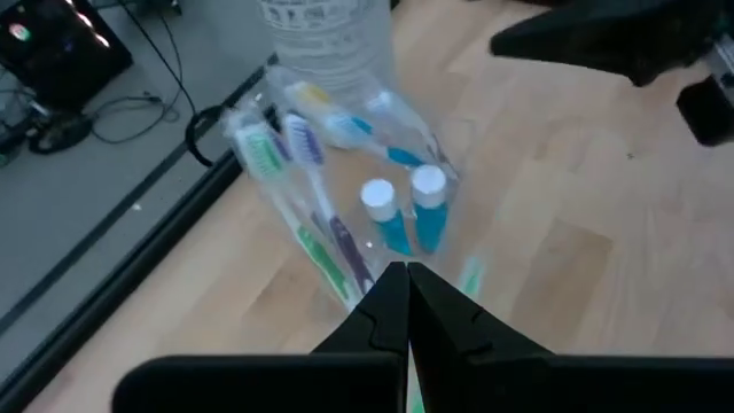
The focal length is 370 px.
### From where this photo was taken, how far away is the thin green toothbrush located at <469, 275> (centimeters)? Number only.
30.6

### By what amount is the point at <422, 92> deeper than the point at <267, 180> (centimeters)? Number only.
21.4

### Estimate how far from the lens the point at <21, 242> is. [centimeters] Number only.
155.2

